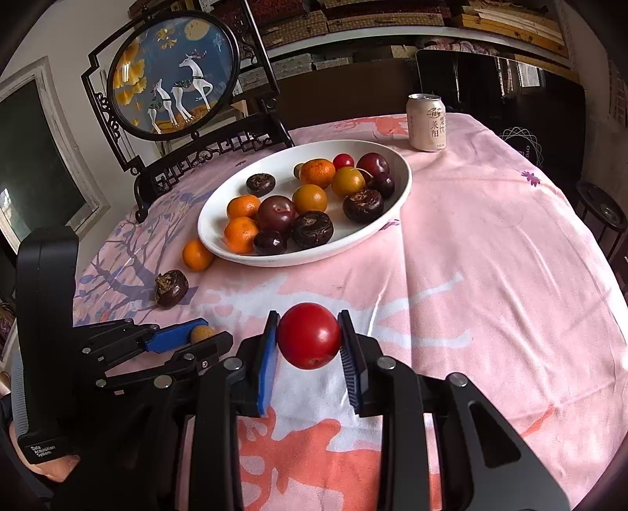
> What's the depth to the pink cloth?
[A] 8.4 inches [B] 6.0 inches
[B]
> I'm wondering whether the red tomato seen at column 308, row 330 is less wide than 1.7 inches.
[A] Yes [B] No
[A]
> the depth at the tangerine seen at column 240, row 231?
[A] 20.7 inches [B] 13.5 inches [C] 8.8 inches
[C]
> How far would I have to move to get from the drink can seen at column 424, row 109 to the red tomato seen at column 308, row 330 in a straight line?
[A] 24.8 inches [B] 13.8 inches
[B]
